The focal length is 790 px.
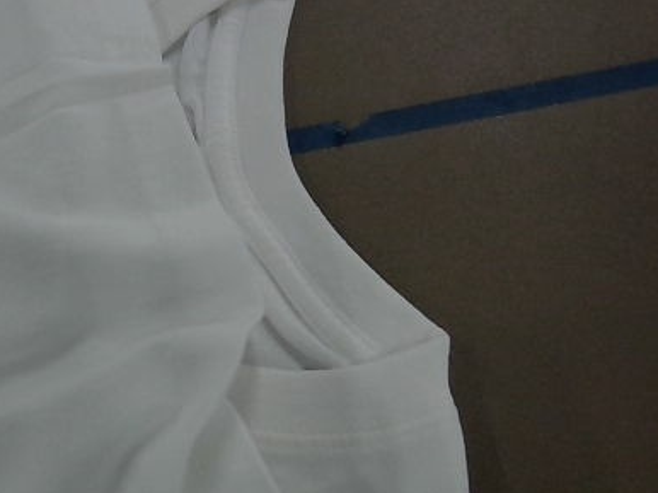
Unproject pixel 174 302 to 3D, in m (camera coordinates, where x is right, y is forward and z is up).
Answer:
(-0.050, 0.254, -0.018)

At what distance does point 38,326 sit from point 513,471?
0.157 m

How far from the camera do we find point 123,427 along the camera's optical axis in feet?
0.780

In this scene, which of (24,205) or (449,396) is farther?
(24,205)

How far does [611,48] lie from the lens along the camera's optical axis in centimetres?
28.4

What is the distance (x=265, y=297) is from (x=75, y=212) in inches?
2.95

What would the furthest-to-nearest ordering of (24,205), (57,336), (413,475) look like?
(24,205) → (57,336) → (413,475)

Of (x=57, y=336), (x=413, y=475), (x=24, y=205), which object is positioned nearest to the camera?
(x=413, y=475)

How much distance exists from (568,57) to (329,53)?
83mm

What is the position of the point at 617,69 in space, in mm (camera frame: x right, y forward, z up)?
(98, 281, 60)

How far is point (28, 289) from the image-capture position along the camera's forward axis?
0.852 ft

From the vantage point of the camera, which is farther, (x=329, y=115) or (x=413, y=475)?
(x=329, y=115)

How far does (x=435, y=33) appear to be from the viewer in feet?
0.958

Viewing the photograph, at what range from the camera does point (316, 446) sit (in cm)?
23.3

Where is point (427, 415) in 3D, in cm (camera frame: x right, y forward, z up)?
(2.9, 23.5, -5.0)

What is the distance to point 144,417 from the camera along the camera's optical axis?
0.783 ft

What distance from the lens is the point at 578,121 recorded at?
274 mm

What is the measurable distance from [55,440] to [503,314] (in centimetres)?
14.6

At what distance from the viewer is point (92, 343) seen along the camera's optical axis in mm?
250

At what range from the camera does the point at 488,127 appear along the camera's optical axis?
27.6 cm

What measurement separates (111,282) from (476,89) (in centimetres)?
14.2

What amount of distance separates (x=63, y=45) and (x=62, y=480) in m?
0.165
